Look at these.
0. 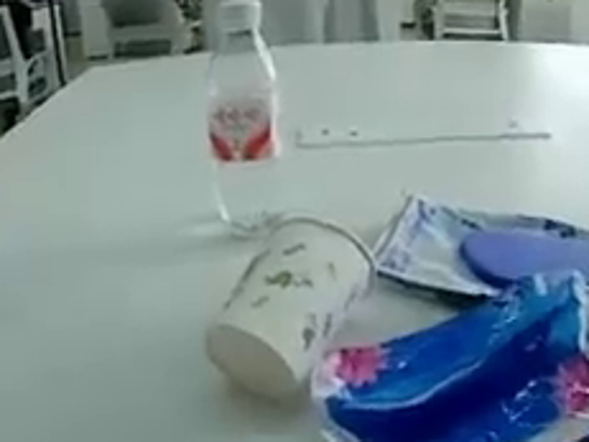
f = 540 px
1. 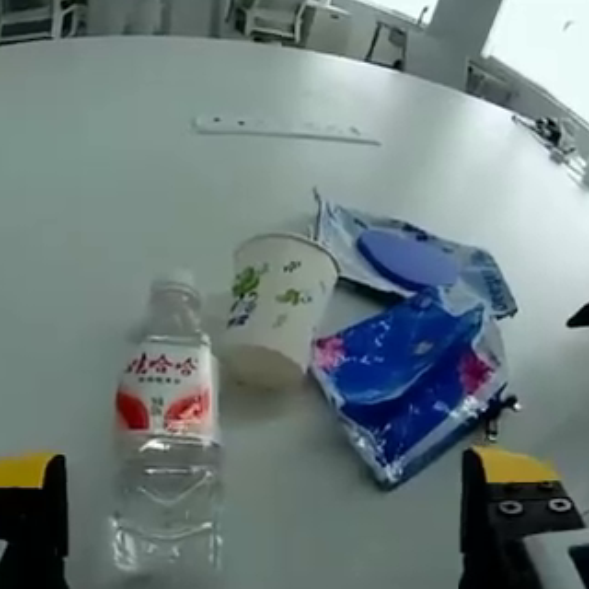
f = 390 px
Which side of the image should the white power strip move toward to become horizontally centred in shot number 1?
right
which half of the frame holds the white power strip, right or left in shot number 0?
right
